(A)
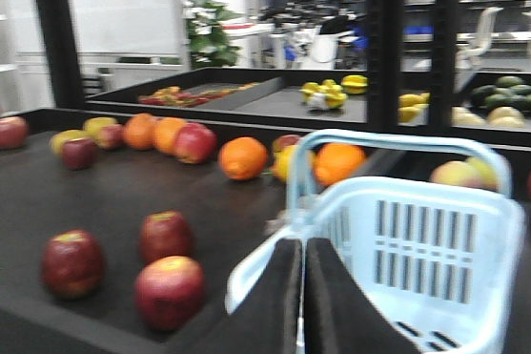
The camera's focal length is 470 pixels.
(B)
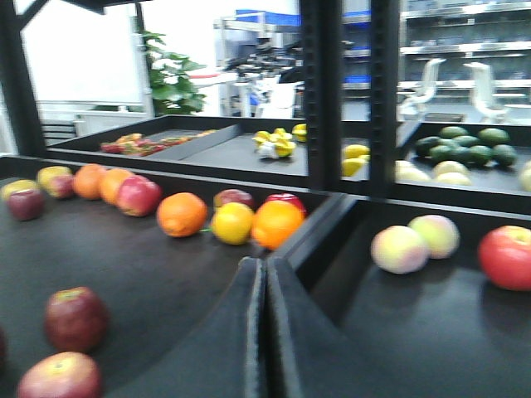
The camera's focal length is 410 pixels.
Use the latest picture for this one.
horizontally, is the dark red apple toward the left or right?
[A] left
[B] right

A

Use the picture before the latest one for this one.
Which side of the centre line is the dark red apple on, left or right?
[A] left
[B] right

A

